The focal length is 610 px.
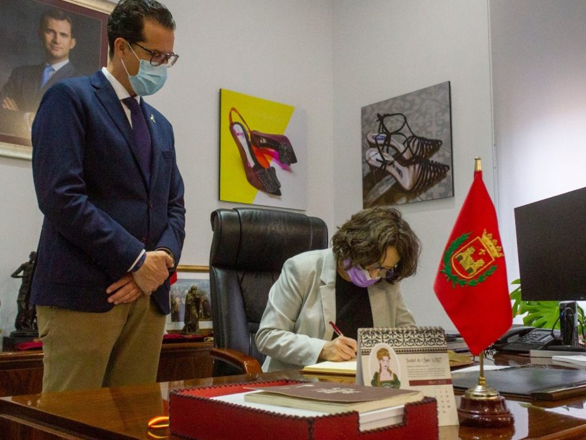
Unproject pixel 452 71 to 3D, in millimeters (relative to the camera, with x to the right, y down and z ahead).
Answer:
(930, -866, 3576)

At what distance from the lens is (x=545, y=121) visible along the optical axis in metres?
3.43

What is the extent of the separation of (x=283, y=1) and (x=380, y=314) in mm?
2733

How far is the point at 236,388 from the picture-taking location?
0.83m

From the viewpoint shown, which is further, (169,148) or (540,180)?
(540,180)

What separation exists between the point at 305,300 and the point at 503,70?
2134 millimetres

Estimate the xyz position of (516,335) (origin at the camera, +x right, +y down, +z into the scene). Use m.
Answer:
(0.78, 0.40, 2.14)

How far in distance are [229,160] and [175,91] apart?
500 millimetres

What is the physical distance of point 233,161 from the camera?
367cm

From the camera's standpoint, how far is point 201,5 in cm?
367

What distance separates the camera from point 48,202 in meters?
1.52

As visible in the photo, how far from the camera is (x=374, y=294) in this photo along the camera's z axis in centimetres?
207

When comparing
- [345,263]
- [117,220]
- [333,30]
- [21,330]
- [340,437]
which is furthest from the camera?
[333,30]

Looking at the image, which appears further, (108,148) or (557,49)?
(557,49)

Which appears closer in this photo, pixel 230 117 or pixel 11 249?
pixel 11 249

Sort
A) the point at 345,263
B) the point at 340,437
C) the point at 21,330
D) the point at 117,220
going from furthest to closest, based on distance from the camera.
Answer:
the point at 21,330
the point at 345,263
the point at 117,220
the point at 340,437

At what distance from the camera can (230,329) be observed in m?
2.22

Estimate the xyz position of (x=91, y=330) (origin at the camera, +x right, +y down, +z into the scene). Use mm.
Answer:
(-497, 273, 1521)

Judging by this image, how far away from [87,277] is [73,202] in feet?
0.62

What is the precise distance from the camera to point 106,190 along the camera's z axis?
1646 millimetres

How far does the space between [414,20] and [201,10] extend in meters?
1.31

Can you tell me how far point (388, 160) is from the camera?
3.82m

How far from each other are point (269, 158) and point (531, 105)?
157cm
